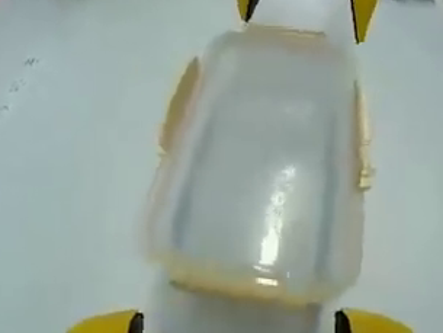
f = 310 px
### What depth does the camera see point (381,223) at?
About 20.3 cm.

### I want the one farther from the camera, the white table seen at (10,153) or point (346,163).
The white table seen at (10,153).

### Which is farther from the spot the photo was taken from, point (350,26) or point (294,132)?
Point (350,26).

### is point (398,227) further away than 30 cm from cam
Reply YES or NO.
NO.

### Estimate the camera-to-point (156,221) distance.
About 21.9 cm.

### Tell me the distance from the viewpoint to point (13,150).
About 26.9 cm.

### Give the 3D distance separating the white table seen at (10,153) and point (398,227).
About 36.4 cm.

